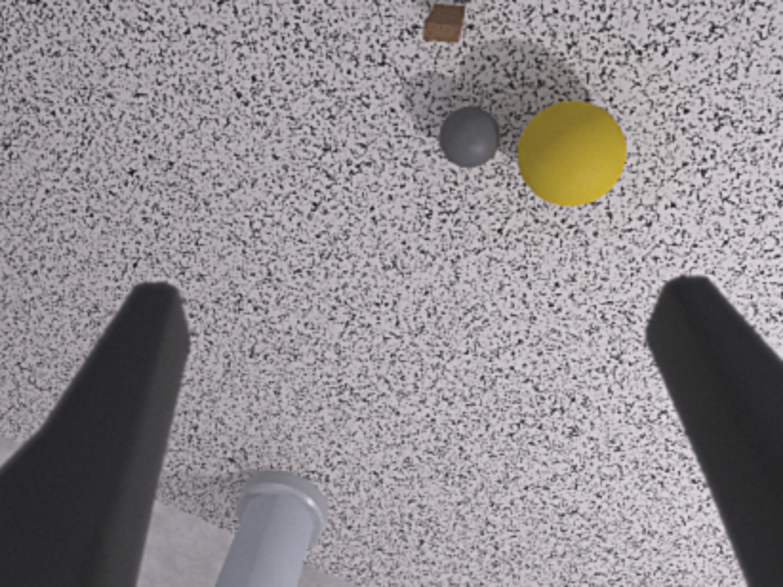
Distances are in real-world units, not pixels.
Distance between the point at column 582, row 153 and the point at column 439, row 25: 11.2 centimetres
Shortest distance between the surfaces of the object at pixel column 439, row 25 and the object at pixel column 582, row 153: 7.1 centimetres
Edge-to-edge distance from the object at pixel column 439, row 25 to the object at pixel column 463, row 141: 5.1 centimetres
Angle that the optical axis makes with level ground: 58 deg
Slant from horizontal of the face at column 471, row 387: 0 deg
